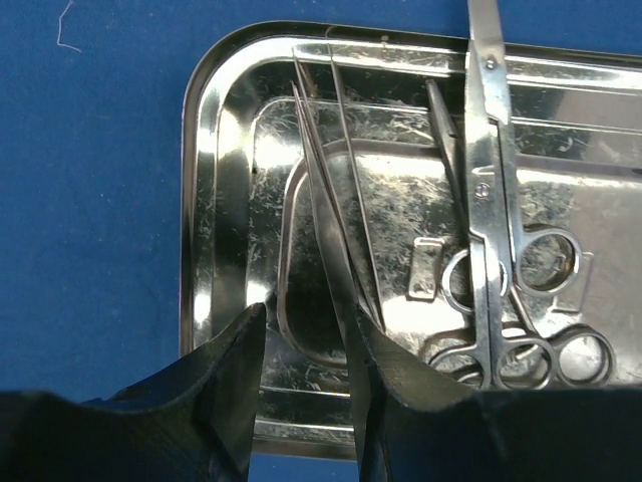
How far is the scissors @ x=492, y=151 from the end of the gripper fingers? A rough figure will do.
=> approx. 9 cm
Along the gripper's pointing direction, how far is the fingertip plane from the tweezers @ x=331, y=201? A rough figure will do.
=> approx. 3 cm
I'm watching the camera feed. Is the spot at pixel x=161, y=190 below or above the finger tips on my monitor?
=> above
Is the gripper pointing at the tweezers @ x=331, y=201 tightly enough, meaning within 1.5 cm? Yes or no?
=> no
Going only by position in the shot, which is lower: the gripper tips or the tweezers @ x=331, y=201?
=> the gripper tips
